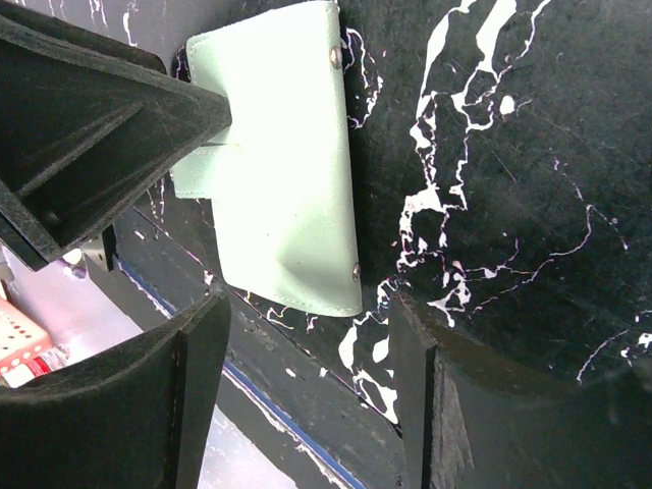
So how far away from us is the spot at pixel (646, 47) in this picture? 9.5 cm
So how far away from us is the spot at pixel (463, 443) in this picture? 7.1 cm
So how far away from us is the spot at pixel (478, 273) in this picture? 14.3 cm
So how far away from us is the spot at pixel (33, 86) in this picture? 12.3 cm
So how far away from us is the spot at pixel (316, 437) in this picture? 25.3 cm
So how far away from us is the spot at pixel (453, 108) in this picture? 12.8 cm
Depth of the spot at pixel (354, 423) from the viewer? 22.2 cm
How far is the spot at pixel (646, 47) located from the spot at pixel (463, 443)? 9.3 cm
